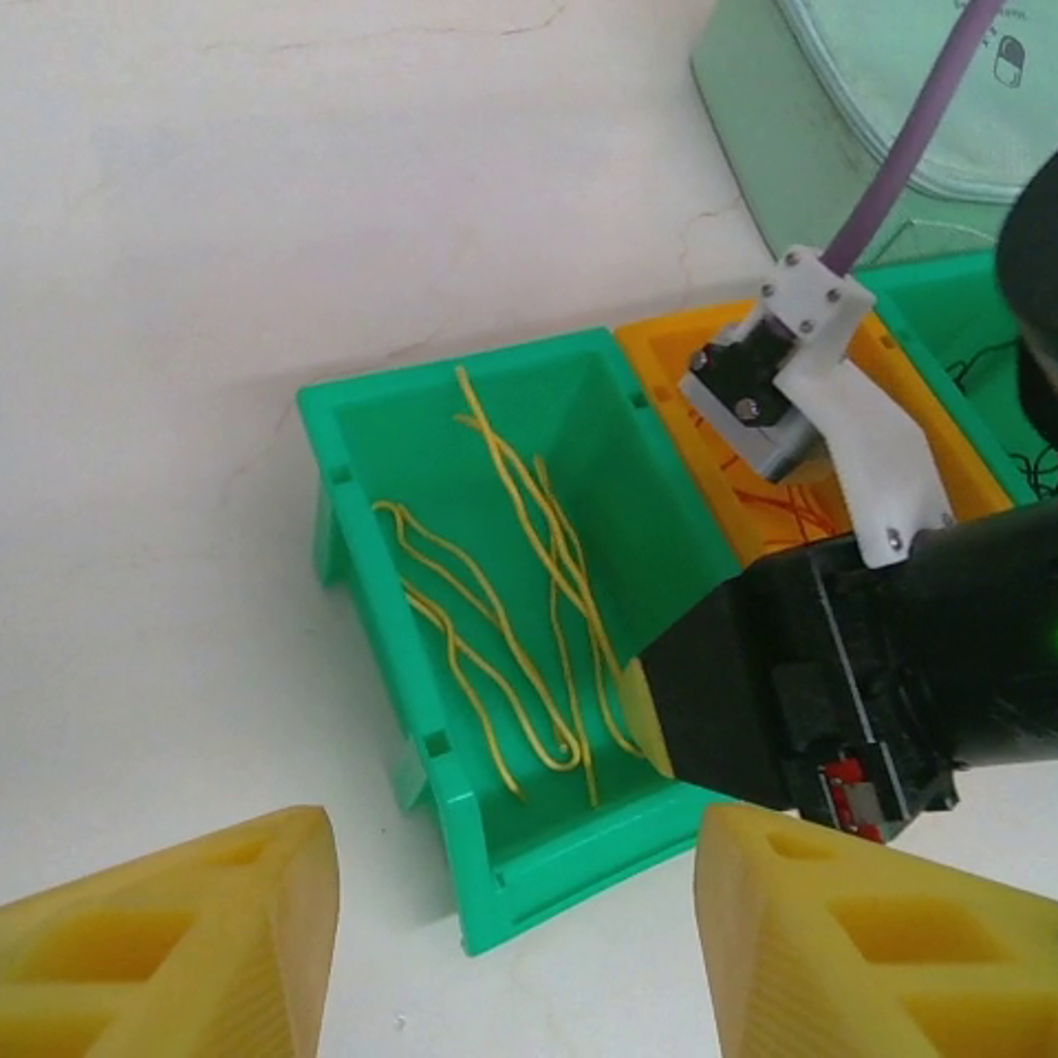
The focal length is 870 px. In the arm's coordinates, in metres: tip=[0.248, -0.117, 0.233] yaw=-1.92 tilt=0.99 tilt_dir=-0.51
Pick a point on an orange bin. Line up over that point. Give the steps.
Orange bin: pixel (717, 472)
Going straight down, the gripper lands at: (360, 965)
Gap right in the picture ≈ 0.106 m
Gap up in the picture ≈ 0.149 m
Picture right, in the arm's axes = (cos(yaw), sin(yaw)) = (cos(-1.92), sin(-1.92)) = (-0.342, -0.940)
Picture up, in the arm's axes = (-sin(yaw), cos(yaw)) = (0.940, -0.342)
Move = gap right × picture right + gap up × picture up = 0.106 × (-0.342, -0.940) + 0.149 × (0.940, -0.342) = (0.104, -0.151) m
Goal = tip + move = (0.248, -0.117) + (0.104, -0.151) = (0.352, -0.268) m
Length of the move = √(0.104² + (-0.151)²) = 0.183 m
Already lined up (within 0.02 m)? 0.183 ≥ 0.02, so no
